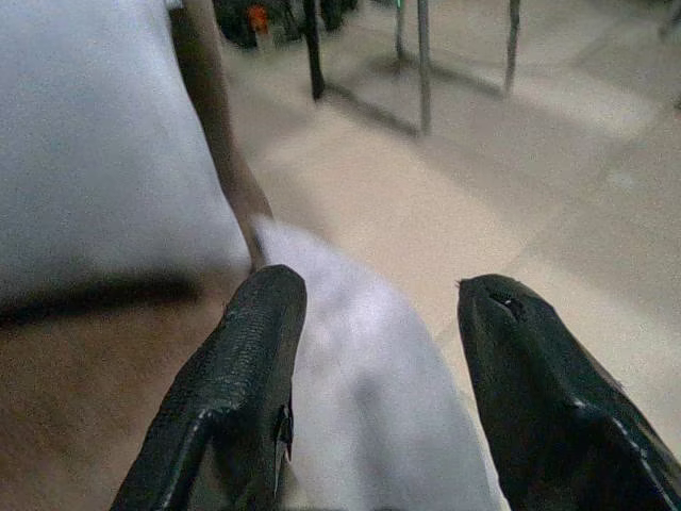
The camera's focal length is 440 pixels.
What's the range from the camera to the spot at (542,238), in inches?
33.5in from the camera.

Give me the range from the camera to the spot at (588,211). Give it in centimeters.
Around 89.3cm.

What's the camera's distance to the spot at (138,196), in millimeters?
It's about 204mm away.

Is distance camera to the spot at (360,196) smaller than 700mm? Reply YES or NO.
NO

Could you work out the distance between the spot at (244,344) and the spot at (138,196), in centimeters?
Around 16.4cm.

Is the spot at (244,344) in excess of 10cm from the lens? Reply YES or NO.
NO

